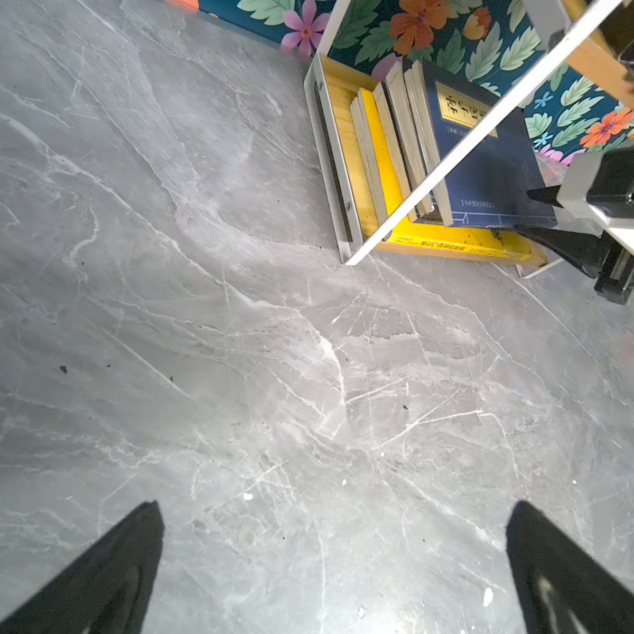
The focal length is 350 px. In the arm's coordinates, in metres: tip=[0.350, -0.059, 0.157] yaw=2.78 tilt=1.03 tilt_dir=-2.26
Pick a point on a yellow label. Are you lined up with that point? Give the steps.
Yellow label: pixel (465, 111)
Going straight down, the gripper lands at: (215, 524)
Error right in the image: about 0.150 m
Error up in the image: about 0.304 m
Image right, in the arm's axes = (cos(yaw), sin(yaw)) = (cos(2.78), sin(2.78)) = (-0.935, 0.354)
Image up, in the arm's axes = (-sin(yaw), cos(yaw)) = (-0.354, -0.935)
Move = error right * image right + error up * image up = 0.150 * (-0.935, 0.354) + 0.304 * (-0.354, -0.935) = (-0.248, -0.231) m
Target = tip + move = (0.350, -0.059) + (-0.248, -0.231) = (0.102, -0.290) m
Length of the move = sqrt((-0.248)^2 + (-0.231)^2) = 0.339 m
Lined up (within 0.02 m)? 0.339 >= 0.02, so no
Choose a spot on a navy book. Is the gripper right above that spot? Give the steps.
Navy book: pixel (486, 186)
Going straight down, the gripper lands at: (215, 524)
Error right in the image: about 0.185 m
Error up in the image: about 0.253 m
Image right, in the arm's axes = (cos(yaw), sin(yaw)) = (cos(2.78), sin(2.78)) = (-0.935, 0.354)
Image up, in the arm's axes = (-sin(yaw), cos(yaw)) = (-0.354, -0.935)
Move = error right * image right + error up * image up = 0.185 * (-0.935, 0.354) + 0.253 * (-0.354, -0.935) = (-0.263, -0.171) m
Target = tip + move = (0.350, -0.059) + (-0.263, -0.171) = (0.087, -0.230) m
Length of the move = sqrt((-0.263)^2 + (-0.171)^2) = 0.314 m
Lined up (within 0.02 m)? 0.314 >= 0.02, so no
